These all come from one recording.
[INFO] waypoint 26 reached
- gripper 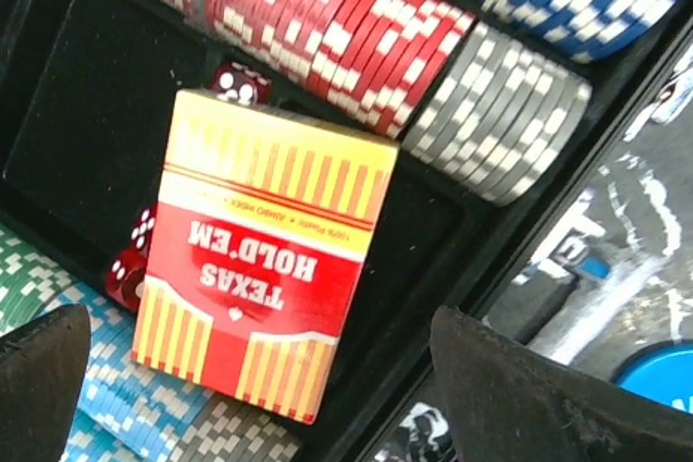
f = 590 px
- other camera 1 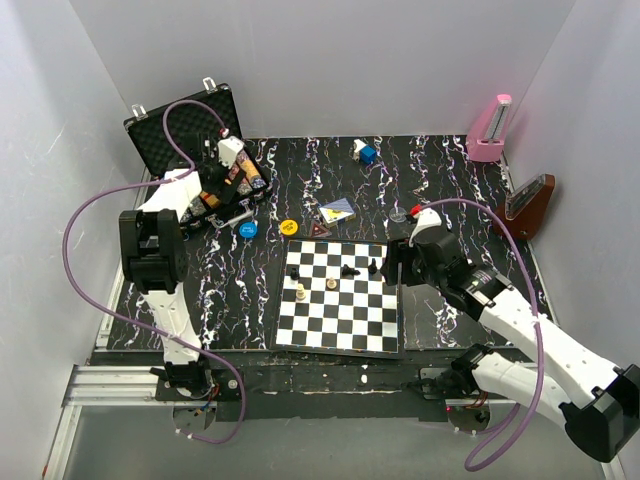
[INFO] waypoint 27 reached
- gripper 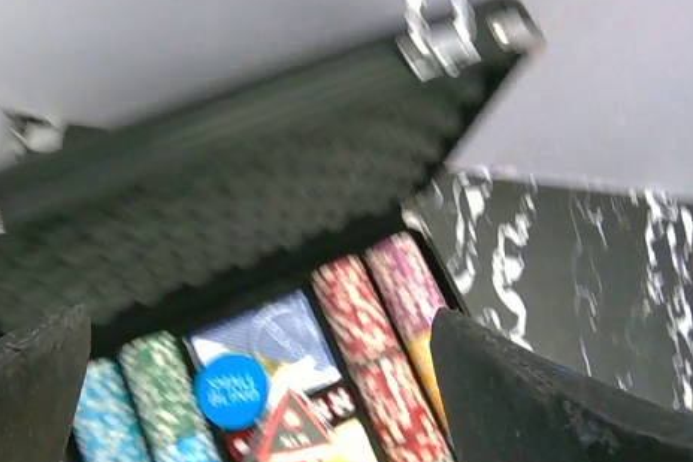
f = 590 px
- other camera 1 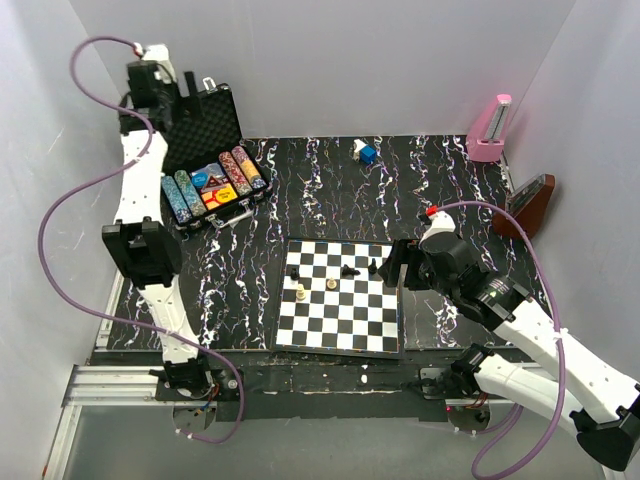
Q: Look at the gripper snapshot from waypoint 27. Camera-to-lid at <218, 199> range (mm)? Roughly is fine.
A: 291 millimeters
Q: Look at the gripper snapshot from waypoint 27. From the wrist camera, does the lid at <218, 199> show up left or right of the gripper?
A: left
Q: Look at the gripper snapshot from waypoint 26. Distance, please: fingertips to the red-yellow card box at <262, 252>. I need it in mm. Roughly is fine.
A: 30 millimeters
